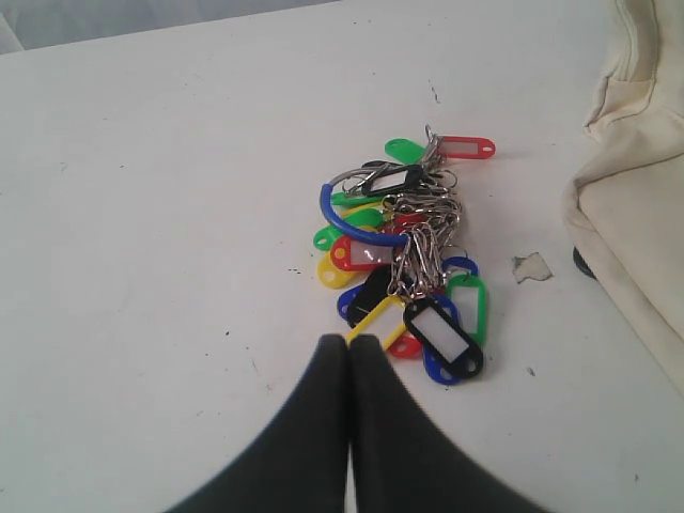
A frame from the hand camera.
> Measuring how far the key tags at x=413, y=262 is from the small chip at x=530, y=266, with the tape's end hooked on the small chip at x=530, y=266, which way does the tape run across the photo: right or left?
left
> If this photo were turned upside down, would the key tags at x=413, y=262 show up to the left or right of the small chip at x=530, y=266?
right
